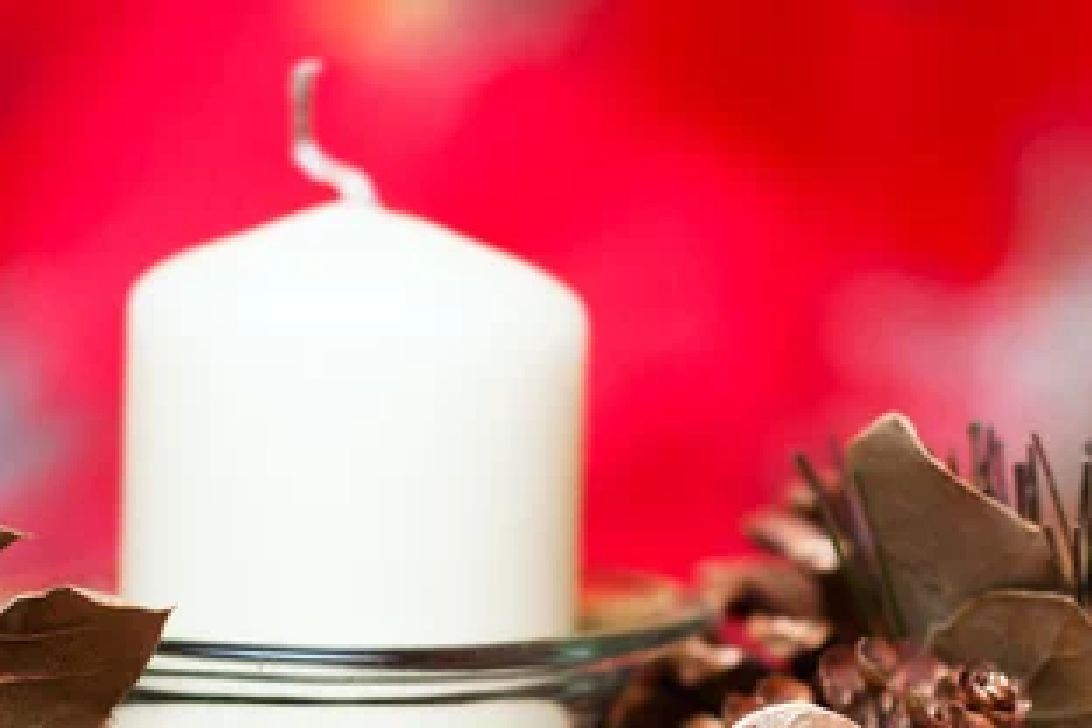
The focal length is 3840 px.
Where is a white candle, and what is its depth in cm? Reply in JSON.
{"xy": [348, 502], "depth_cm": 49.6}
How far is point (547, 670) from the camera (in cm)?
49.4
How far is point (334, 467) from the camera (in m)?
0.495
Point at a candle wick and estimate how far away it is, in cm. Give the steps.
Position in the image: (313, 148)
Edges: (292, 68), (348, 201)
Apparent size = sqrt((348 - 292)^2 + (201 - 68)^2) = 144 px
True size: about 2.0 cm
Distance from the camera = focal length * true size / apparent size = 3840 * 2.0 / 144 = 53.3 cm
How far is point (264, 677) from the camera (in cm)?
47.9
